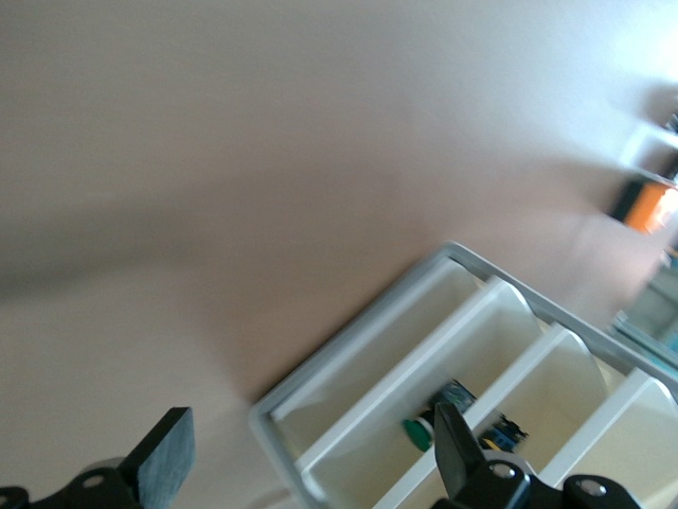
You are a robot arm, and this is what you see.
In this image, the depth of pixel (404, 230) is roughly 40.5 centimetres.
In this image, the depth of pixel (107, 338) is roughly 27.7 centimetres.
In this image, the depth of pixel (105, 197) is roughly 22.9 centimetres.
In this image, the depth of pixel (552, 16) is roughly 36.3 centimetres.
